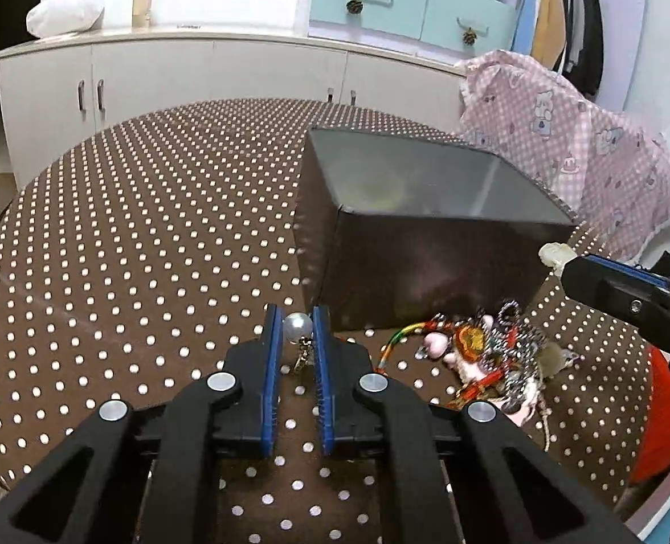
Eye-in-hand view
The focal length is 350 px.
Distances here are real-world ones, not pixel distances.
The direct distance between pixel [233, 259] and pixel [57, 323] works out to 10.2 cm.
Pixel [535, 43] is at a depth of 87.9 cm.
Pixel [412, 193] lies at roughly 14.3 cm from the camera.
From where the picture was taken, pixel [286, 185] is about 26.4 cm away.
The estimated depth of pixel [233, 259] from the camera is 19.0 cm.
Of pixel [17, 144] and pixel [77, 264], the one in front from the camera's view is pixel [77, 264].
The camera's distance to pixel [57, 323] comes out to 12.7 cm.
